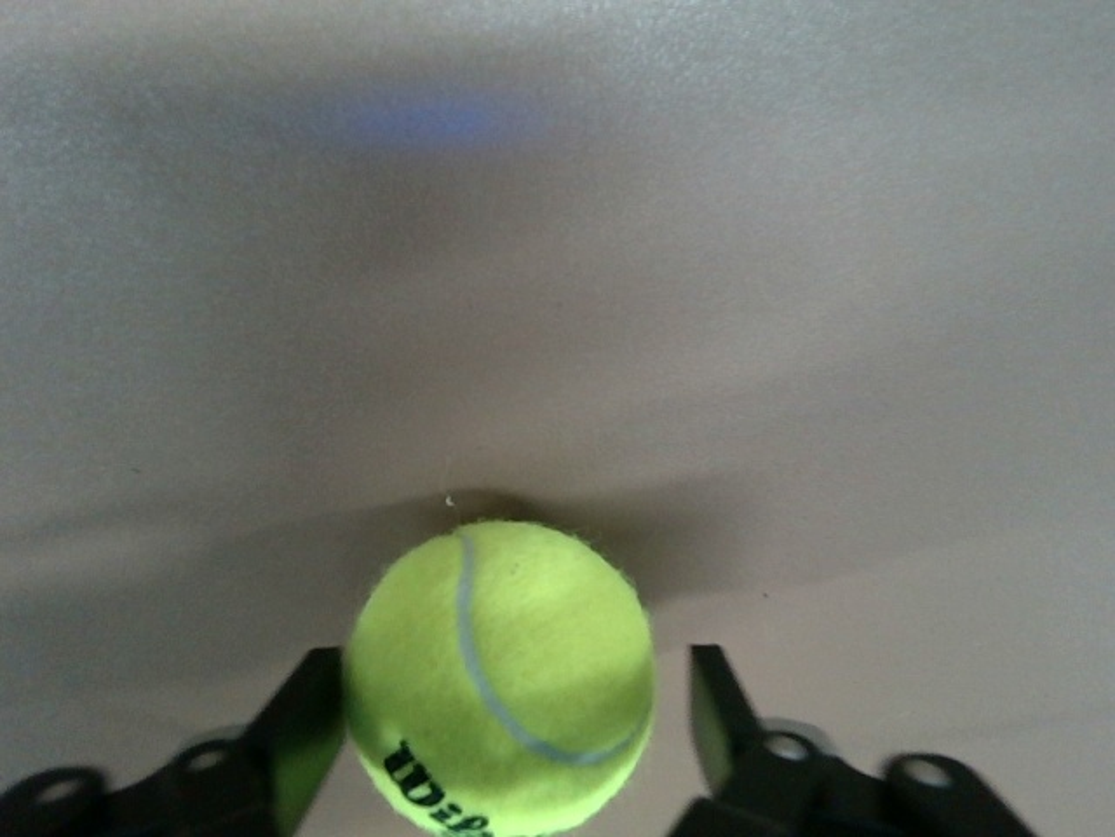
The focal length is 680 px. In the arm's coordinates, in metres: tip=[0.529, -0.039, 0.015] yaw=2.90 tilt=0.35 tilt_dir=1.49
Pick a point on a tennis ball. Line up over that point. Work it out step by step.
Tennis ball: at (500, 654)
Going straight down, the gripper lands at: (516, 613)
Gap right in the picture ≈ -0.002 m
Gap up in the picture ≈ 0.033 m (measured parallel to the ground, though from here the point appears below the landing spot)
Picture right, in the arm's axes = (cos(yaw), sin(yaw)) = (cos(2.90), sin(2.90)) = (-0.971, 0.239)
Picture up, in the arm's axes = (-sin(yaw), cos(yaw)) = (-0.239, -0.971)
Move = gap right × picture right + gap up × picture up = -0.002 × (-0.971, 0.239) + 0.033 × (-0.239, -0.971) = (-0.006, -0.033) m
Goal = tip + move = (0.529, -0.039) + (-0.006, -0.033) = (0.523, -0.072) m
Length of the move = √((-0.006)² + (-0.033)²) = 0.034 m
Lined up before the move (within 0.02 m)? 0.034 ≥ 0.02, so no
